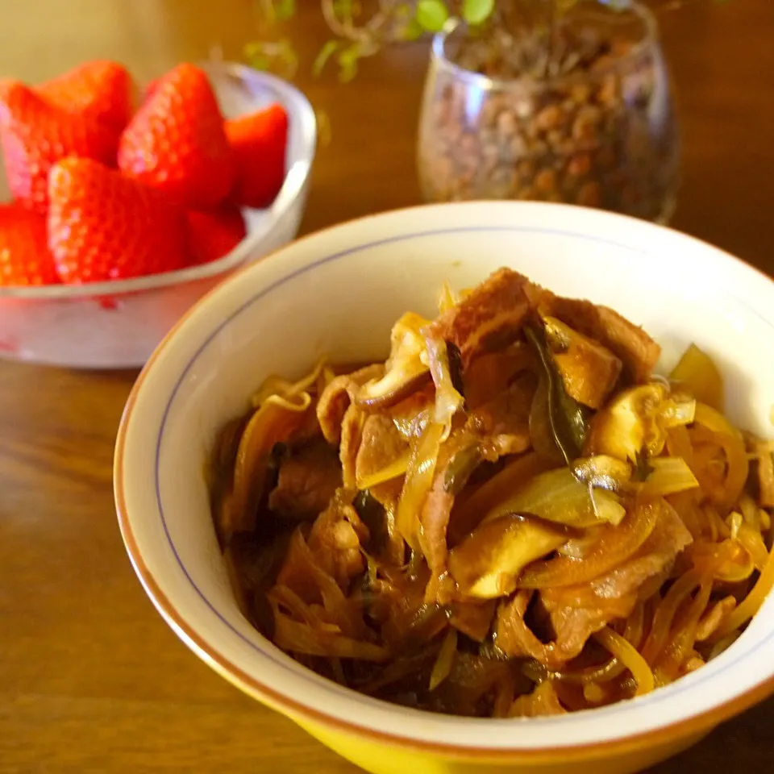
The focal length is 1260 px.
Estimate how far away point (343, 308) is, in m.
0.33
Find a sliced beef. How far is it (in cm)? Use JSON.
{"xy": [591, 599], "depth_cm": 26.5}
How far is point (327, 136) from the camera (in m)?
0.47
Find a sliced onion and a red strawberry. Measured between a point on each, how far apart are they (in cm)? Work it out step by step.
Sliced onion: pixel (562, 501), depth ~ 26.8 cm
Red strawberry: pixel (180, 141), depth ~ 39.5 cm
Difference across the image ~ 14.4 cm
Depth difference = 39.5 - 26.8 = 12.7 cm
Straight-line distance = sqrt(difference across the image**2 + depth difference**2) = sqrt(14.4**2 + 12.7**2) = 19.2 cm
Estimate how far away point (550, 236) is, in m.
0.32
